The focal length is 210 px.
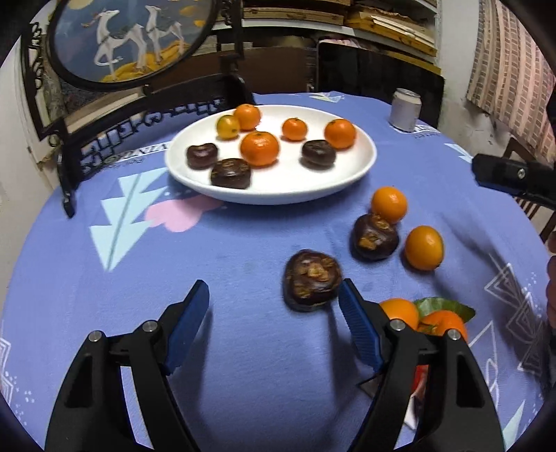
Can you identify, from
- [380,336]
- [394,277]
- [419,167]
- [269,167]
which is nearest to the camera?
[380,336]

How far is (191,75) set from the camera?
0.812m

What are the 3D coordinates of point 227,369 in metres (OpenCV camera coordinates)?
(-0.030, 0.087, 0.107)

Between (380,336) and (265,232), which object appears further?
(265,232)

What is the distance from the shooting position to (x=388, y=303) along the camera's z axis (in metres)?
0.104

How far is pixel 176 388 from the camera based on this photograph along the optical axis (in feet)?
0.307

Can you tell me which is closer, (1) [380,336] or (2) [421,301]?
(1) [380,336]

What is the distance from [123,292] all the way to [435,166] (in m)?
0.444

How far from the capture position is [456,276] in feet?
0.468

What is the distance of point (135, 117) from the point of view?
268mm

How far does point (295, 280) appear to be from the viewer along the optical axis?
12.5 centimetres

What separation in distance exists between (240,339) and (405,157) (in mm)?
339

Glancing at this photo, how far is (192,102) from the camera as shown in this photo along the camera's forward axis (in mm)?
327

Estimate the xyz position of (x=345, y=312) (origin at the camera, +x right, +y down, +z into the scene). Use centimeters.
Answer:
(3.8, 4.6, 10.4)

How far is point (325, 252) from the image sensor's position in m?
0.166

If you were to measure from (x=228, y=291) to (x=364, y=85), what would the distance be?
2.466 m

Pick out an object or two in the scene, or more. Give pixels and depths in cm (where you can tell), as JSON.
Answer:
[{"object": "drink can", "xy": [405, 109], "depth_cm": 33.7}, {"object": "white plate", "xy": [271, 198], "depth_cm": 16.4}, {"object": "dark fruit", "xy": [375, 236], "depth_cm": 14.9}, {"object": "black stand", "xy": [128, 38]}, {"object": "green leaf", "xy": [444, 305]}]

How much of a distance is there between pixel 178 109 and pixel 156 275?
31.4 centimetres
